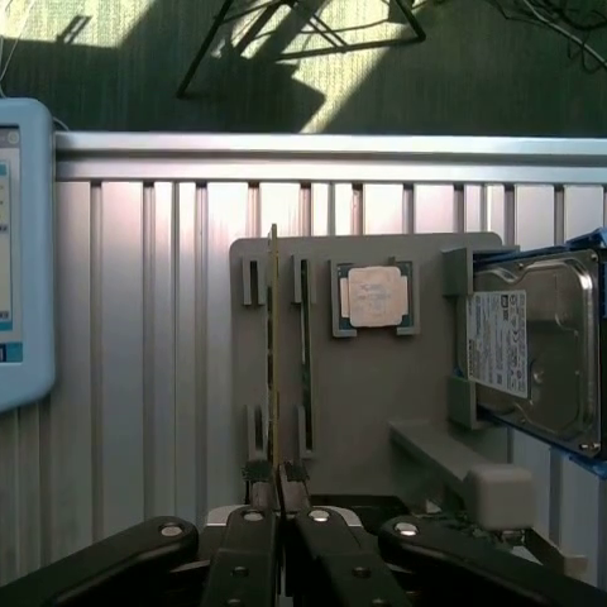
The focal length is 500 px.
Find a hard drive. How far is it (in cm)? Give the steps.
Position in the image: (549, 353)
Edges: (551, 444), (555, 250)
Size in the image = sqrt((555 - 551)^2 + (444 - 250)^2) = 194 px
Actual size: about 10.5 cm
Depth = focal length * actual size / size in the image = 500 * 10.5 / 194 = 27.1 cm
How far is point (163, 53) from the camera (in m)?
1.19
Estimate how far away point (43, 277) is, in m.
0.34
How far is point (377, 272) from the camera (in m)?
0.36
